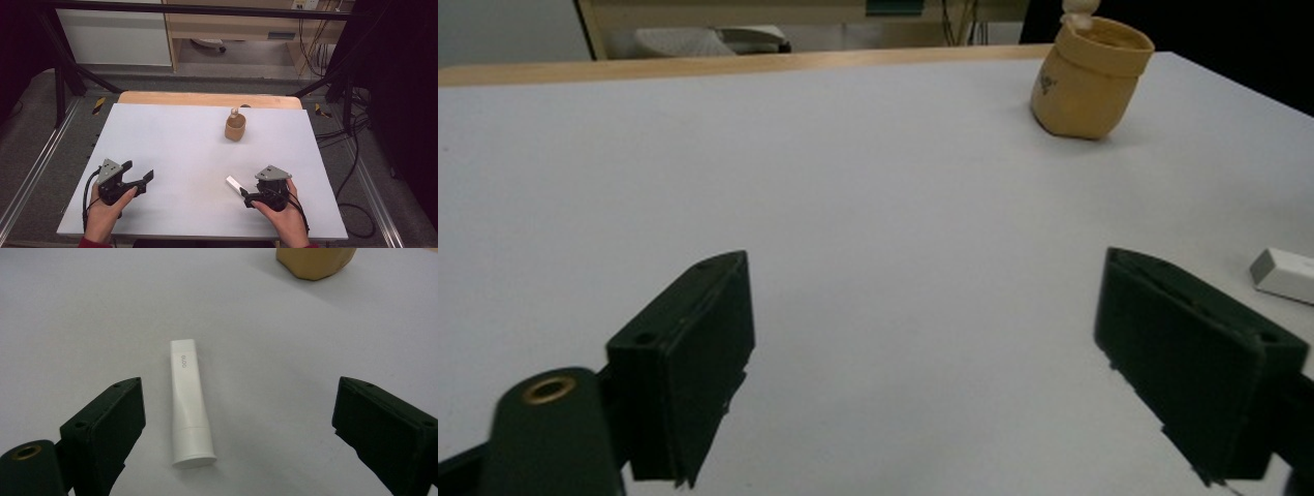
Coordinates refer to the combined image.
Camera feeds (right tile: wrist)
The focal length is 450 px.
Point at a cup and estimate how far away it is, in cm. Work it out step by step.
Pixel: (1092, 79)
Edge pixels: (1045, 57), (1136, 88)
Apparent span = √((1136 - 1045)² + (88 - 57)²) = 96 px
Actual span ≈ 7.2 cm
Distance = focal length · actual span / apparent span = 450 · 7.2 / 96 = 33.8 cm
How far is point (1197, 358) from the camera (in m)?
0.072
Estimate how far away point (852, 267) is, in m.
0.234
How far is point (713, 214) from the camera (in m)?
0.252
